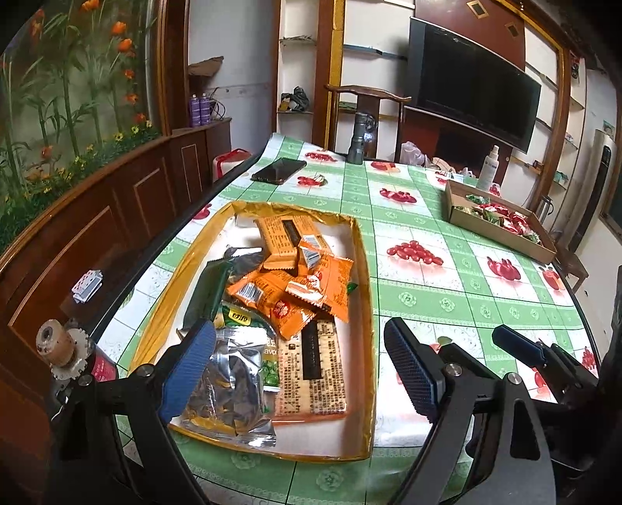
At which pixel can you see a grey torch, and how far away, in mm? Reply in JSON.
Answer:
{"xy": [359, 140], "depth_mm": 600}

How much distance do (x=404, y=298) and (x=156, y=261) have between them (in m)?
0.322

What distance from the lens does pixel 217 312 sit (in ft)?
0.638

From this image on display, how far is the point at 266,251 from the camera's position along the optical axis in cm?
26.1

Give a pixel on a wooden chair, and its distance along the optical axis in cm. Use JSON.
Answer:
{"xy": [366, 101], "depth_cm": 99.6}

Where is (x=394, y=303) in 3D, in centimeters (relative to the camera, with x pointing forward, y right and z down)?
(25.9, 11.0, 5.6)

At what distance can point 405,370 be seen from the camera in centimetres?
8.5

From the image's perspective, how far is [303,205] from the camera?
42.5 centimetres

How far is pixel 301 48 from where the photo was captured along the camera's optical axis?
1149 mm

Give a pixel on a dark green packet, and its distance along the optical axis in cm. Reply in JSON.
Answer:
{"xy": [206, 295], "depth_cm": 22.5}

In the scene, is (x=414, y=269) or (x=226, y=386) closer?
(x=226, y=386)

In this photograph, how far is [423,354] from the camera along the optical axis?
0.078 metres

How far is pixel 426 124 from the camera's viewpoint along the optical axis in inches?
52.85

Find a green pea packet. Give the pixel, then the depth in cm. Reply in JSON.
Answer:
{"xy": [268, 361], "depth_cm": 16.7}

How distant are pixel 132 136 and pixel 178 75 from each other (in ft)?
1.814

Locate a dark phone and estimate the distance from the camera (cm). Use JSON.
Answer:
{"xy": [278, 171], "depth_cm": 53.4}

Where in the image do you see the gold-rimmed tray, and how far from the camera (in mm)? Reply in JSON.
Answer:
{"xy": [366, 272], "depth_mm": 241}

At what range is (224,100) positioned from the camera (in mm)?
1458

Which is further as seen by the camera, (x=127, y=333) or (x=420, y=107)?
(x=420, y=107)

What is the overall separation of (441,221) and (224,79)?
68.96 inches

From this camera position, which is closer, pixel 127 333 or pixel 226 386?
pixel 226 386

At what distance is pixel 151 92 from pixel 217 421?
4.826 ft

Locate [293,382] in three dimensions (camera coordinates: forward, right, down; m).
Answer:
(0.167, -0.004, 0.098)
